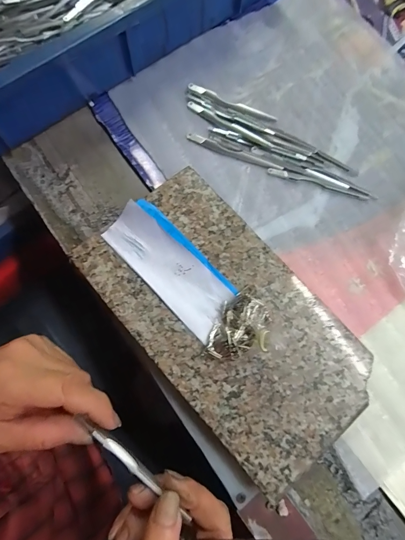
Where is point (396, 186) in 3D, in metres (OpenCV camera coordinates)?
(0.197, -0.085, 0.305)

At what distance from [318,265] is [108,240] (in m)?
0.191

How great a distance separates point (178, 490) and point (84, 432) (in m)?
0.071

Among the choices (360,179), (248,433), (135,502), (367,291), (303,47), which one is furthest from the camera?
(303,47)

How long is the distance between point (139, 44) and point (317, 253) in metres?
0.268

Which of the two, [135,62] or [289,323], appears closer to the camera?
[289,323]

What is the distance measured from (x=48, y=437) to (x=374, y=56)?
1.602 feet

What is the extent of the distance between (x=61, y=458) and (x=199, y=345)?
194mm

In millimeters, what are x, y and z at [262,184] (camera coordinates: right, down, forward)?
(61, -86, 306)

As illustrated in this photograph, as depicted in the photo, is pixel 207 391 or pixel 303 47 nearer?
pixel 207 391

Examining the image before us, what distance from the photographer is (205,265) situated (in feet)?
0.805

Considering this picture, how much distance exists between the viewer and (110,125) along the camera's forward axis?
0.318 m

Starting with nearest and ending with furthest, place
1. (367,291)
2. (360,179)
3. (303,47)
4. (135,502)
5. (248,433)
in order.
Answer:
(135,502) → (248,433) → (367,291) → (360,179) → (303,47)

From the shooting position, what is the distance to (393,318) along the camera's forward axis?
27.4 centimetres

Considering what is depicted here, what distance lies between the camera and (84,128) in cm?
31.8

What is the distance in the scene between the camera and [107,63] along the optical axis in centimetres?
29.2

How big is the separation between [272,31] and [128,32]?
183 millimetres

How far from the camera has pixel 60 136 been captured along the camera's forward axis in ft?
1.041

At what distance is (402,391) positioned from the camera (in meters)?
0.259

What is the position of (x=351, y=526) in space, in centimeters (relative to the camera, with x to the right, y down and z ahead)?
(11.6, 20.0, 23.5)

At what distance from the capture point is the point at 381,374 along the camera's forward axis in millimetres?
260

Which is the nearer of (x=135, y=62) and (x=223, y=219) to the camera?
(x=223, y=219)

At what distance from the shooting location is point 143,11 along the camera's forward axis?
10.42 inches
